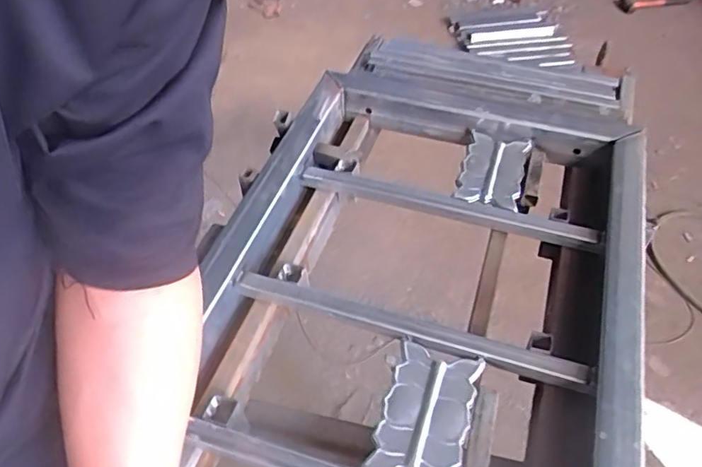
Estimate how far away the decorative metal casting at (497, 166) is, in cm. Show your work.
Opposite edges: (484, 133), (468, 203)
Physical size ≈ 9.1 cm
Size in pixels = √((484 - 468)² + (203 - 133)²) = 72 px
Focal length ≈ 560 px
Distance = focal length · physical size / size in pixels = 560 · 9.1 / 72 = 70.8 cm
